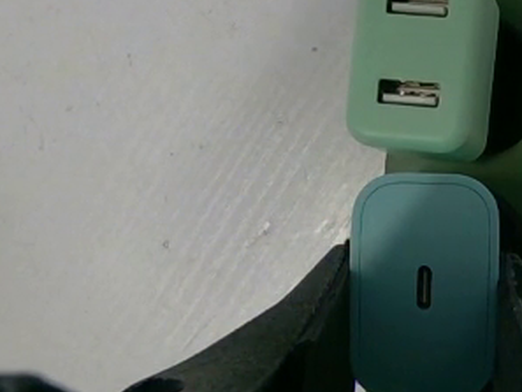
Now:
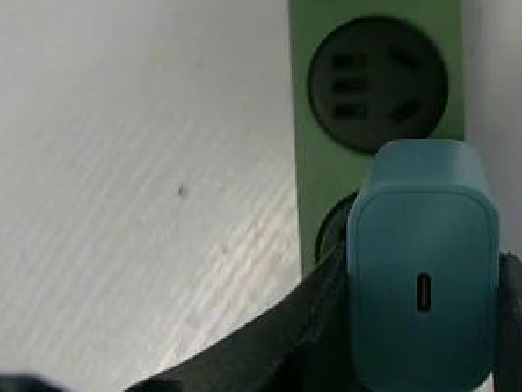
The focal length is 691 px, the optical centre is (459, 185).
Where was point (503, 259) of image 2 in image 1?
on the gripper
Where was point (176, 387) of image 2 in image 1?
on the gripper
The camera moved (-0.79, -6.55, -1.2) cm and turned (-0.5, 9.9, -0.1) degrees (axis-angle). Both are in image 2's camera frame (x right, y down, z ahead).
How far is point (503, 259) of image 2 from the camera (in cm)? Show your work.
Same point in image 1: it moves with the camera, so can't triangulate
Estimated depth ≈ 13.6 cm
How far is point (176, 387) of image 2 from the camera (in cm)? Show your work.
Same point in image 1: it moves with the camera, so can't triangulate
Estimated depth ≈ 7.7 cm
